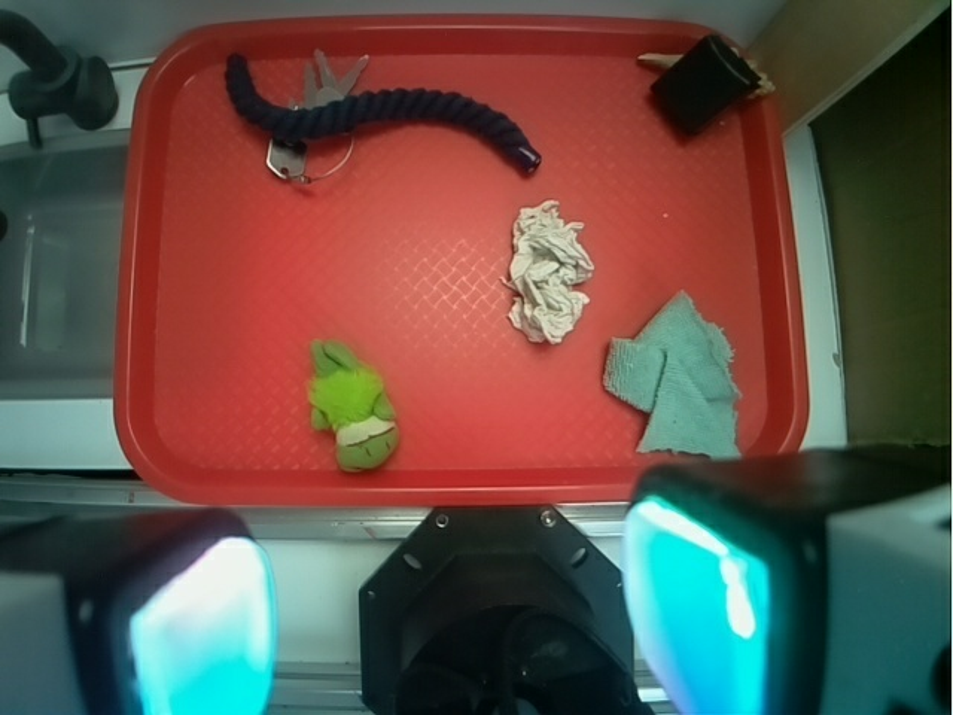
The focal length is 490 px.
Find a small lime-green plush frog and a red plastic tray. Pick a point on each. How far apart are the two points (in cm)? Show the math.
Small lime-green plush frog: pixel (353, 407), depth ~ 25.5 cm
Red plastic tray: pixel (448, 483), depth ~ 27.3 cm
Difference across the image ~ 6.6 cm
Depth difference = 27.3 - 25.5 = 1.8 cm
Distance = sqrt(difference across the image**2 + depth difference**2) = sqrt(6.6**2 + 1.8**2) = 6.8 cm
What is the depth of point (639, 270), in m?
0.296
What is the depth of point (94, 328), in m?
0.291
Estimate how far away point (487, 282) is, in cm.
29.3
